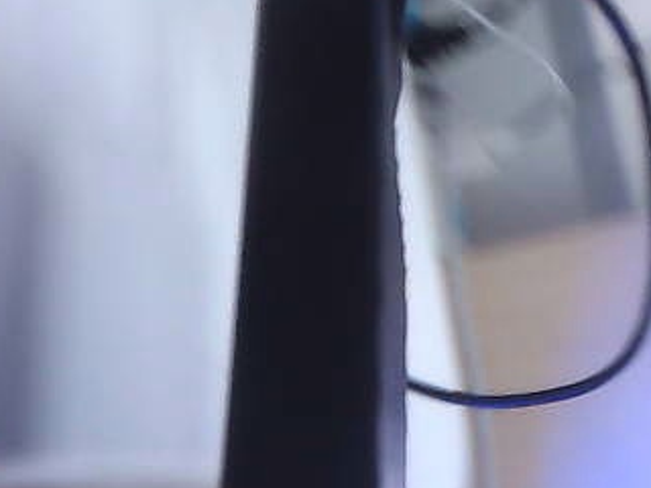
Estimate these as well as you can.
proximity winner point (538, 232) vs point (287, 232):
Point (287, 232)
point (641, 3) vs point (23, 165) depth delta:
623 mm
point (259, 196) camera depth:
87 mm
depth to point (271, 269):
84 mm
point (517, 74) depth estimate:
796 mm
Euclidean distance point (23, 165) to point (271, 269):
97 mm
